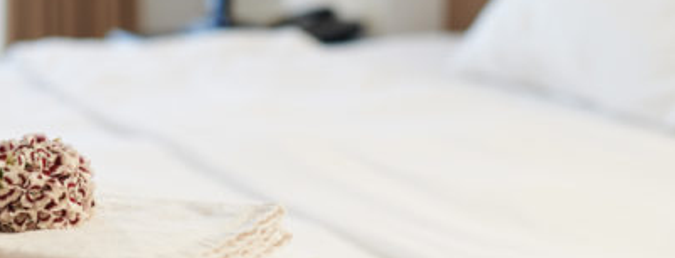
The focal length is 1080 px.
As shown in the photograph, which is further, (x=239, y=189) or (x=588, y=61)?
(x=588, y=61)

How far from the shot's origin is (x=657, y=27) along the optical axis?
1778 mm

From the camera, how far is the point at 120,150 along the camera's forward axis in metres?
1.49

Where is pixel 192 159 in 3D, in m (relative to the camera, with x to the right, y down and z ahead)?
(-0.20, 0.04, 1.48)

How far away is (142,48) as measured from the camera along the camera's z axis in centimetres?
221

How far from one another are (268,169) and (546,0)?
80cm

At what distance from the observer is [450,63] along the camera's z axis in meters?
2.25

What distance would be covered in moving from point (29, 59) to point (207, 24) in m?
1.32

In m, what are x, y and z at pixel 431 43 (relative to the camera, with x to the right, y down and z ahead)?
(0.23, -0.21, 2.60)

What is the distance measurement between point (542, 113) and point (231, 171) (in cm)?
66

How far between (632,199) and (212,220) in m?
0.75

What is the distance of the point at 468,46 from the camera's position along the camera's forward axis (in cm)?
216

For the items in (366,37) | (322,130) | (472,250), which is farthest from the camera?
(366,37)

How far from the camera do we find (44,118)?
1.69 metres

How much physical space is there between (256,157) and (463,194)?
30 cm

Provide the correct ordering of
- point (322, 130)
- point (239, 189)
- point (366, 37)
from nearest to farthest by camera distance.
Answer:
point (239, 189), point (322, 130), point (366, 37)

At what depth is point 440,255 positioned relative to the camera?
44.3 inches

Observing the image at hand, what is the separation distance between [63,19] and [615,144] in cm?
268

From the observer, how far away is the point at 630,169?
4.93 ft

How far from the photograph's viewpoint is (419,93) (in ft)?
6.41

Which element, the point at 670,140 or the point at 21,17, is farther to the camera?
the point at 21,17

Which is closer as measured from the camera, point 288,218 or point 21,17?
point 288,218

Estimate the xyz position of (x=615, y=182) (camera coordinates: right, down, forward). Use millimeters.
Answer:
(364, 71, 1421)
